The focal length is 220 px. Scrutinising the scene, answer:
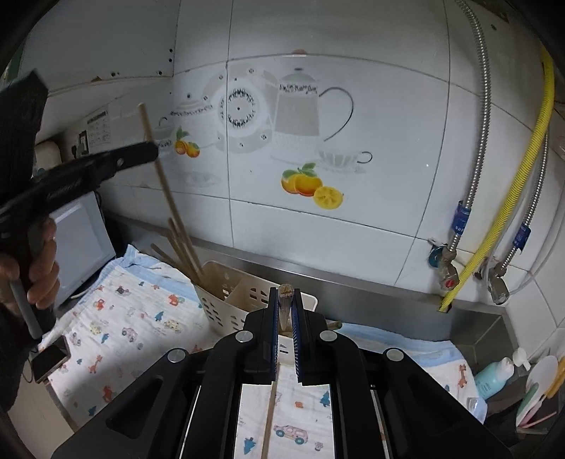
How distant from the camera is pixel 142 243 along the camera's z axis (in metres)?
0.535

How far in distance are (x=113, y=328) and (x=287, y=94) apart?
0.576 meters

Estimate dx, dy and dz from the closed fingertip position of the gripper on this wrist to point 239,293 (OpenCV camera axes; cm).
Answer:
(-7.3, 5.4, 22.4)

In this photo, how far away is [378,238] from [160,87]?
1.641 feet

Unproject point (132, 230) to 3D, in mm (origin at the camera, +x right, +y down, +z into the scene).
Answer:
(-435, -28, 526)

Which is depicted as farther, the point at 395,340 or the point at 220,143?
the point at 395,340

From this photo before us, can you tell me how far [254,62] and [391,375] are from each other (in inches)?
14.64

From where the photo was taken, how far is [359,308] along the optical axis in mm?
388

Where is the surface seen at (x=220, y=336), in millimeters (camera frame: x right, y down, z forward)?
(-121, 189, 387)

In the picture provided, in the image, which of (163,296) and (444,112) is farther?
(163,296)

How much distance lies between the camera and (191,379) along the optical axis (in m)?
0.062

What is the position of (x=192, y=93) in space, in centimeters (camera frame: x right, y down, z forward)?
(-15.8, -25.9, 29.5)

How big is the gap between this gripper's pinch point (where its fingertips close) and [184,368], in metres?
0.078

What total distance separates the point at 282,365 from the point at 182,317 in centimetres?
23.5

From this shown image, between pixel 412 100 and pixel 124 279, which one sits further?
pixel 124 279

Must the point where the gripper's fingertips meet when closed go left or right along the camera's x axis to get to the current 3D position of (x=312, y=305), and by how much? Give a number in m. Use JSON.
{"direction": "right", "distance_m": 0.043}

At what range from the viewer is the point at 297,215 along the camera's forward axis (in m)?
0.362

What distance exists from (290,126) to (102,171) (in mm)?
255

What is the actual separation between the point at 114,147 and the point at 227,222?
0.410 m

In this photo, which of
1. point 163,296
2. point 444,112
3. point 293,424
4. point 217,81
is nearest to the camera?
point 444,112

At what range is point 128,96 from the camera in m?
0.328

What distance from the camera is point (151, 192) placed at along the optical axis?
1.495ft

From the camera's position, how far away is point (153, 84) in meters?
0.300

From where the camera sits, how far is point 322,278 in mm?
386

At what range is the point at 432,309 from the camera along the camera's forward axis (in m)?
0.332

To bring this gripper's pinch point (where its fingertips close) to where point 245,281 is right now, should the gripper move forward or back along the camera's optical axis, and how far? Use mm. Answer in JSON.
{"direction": "forward", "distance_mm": 223}

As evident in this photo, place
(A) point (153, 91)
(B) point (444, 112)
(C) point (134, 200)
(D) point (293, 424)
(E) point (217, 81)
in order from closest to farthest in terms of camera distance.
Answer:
(B) point (444, 112), (D) point (293, 424), (E) point (217, 81), (A) point (153, 91), (C) point (134, 200)
